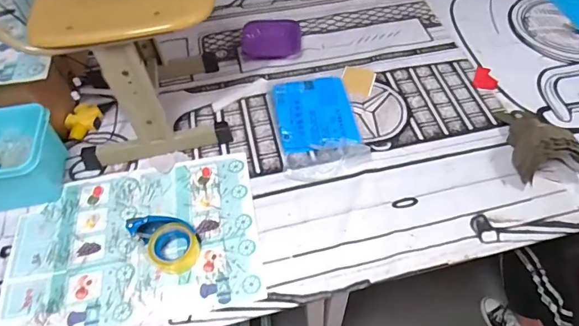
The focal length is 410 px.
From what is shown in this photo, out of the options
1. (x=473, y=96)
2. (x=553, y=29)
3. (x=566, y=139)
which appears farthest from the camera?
(x=553, y=29)

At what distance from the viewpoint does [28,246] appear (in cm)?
107.0

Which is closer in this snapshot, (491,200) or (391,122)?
(491,200)

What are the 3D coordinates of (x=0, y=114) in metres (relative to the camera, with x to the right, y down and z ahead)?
(-0.786, -0.134, 1.188)

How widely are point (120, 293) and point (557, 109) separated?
125.7 centimetres

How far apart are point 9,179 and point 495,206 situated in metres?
1.216

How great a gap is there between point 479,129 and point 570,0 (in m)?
0.792

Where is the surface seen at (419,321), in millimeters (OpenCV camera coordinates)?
(482, 588, 1508)

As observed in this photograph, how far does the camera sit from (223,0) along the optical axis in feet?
5.443

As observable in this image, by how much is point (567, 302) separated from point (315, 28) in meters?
1.157

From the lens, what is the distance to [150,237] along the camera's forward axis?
3.110 ft

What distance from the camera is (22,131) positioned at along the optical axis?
122.1 centimetres

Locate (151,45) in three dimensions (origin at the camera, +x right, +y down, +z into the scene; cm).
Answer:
(-42.4, -36.4, 131.2)

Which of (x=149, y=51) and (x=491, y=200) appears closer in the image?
(x=491, y=200)

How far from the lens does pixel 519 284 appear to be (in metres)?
1.225

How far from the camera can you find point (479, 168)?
1057mm

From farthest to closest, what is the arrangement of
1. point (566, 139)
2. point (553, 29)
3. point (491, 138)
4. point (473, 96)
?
point (553, 29) > point (473, 96) > point (491, 138) > point (566, 139)

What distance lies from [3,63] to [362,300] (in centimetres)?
131.2

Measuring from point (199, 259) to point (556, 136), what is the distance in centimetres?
91.0

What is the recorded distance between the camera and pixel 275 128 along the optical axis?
118.1 cm

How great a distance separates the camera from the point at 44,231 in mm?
1095

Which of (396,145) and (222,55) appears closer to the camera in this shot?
(396,145)

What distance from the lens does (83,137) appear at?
127.8cm
